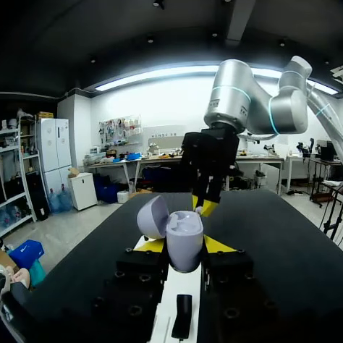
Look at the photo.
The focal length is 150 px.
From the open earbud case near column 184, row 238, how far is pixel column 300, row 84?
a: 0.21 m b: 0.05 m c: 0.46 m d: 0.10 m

c

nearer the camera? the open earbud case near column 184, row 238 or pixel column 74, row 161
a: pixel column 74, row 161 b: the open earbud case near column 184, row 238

b

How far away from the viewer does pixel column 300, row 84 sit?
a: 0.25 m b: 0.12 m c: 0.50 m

a

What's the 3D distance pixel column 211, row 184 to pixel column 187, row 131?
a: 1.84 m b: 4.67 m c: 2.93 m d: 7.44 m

c

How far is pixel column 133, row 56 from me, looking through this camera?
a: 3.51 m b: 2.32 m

b

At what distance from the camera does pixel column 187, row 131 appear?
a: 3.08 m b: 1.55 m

a

